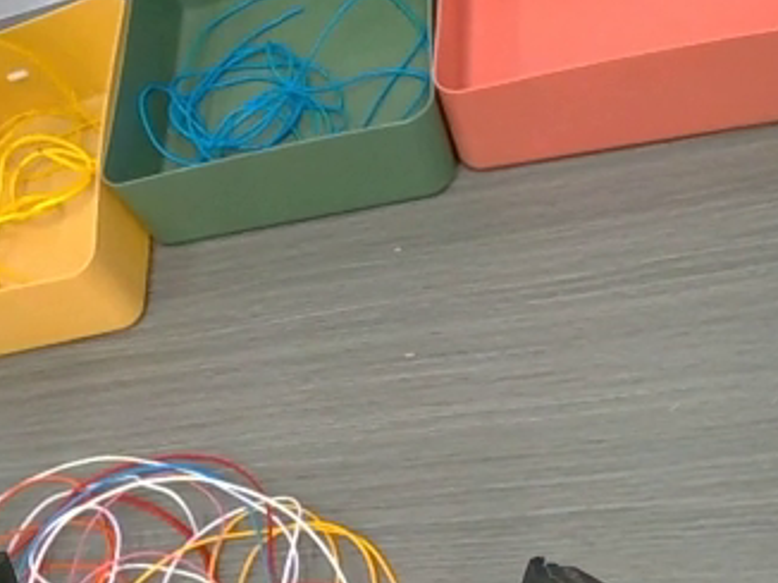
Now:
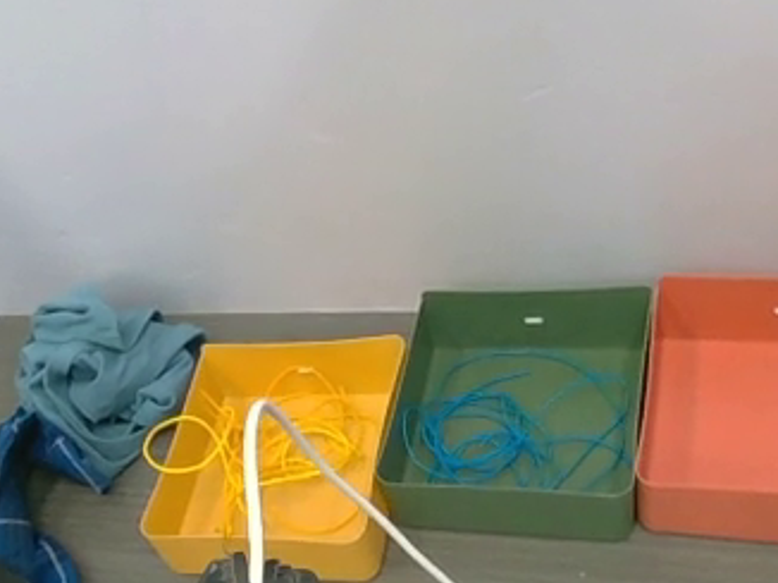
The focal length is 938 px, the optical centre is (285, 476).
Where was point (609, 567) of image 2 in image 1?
[431, 230]
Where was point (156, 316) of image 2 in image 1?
out of view
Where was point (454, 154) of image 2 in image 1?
out of view
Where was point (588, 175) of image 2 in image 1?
out of view
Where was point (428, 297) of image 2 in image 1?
out of view
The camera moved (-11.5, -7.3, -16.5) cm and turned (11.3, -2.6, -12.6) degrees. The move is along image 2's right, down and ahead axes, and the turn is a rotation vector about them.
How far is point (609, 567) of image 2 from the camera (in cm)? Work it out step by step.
In image 1: (431, 230)
Lens distortion: small
Without the rotation = (431, 230) rotated by (-11.3, 2.6, 12.6) degrees = (499, 459)
Disparity in x = 499 − 609 = -110 px
Pixels from centre = 499 − 285 = 214 px
Depth = (focal length × move right − pixels from centre × move ahead) / disparity = (938 × (-11.5) − 214 × (-16.5)) / (-110) = (-10787 − (-3531)) / (-110) = -7256 / (-110) = 66.0 cm
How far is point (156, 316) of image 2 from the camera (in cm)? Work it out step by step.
In image 1: out of view, so can't triangulate
Estimated depth ≈ 90.2 cm
